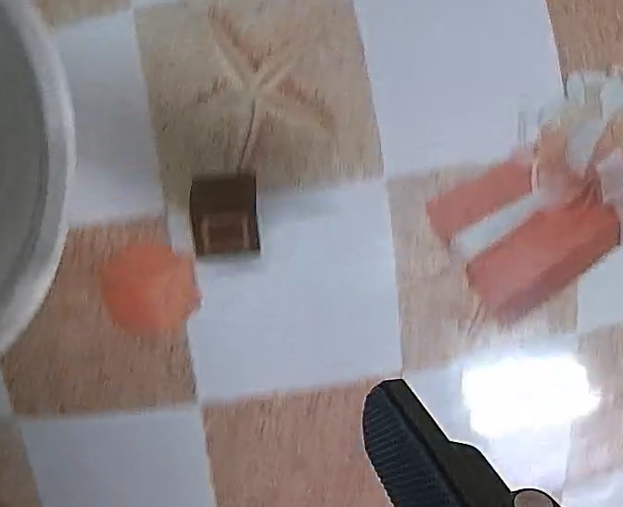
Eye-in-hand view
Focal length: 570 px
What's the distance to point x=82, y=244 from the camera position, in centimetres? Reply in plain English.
17.8cm or so.

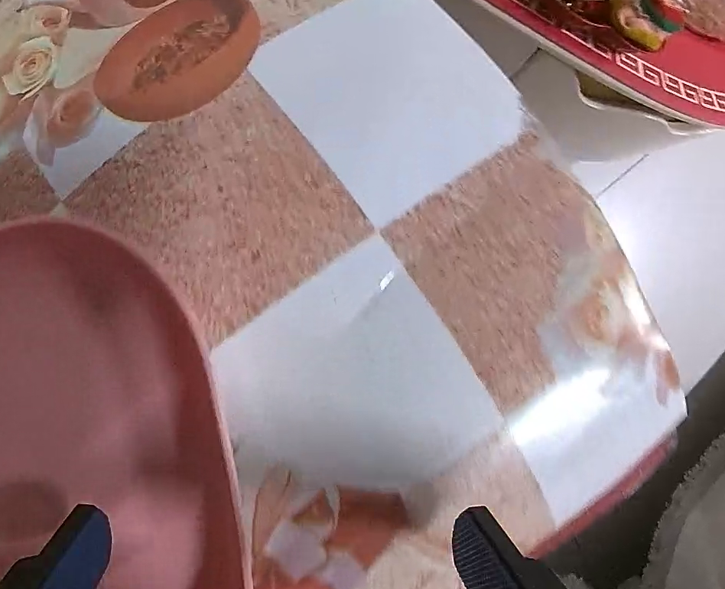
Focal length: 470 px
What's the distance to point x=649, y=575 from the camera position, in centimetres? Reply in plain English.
58.1cm or so.

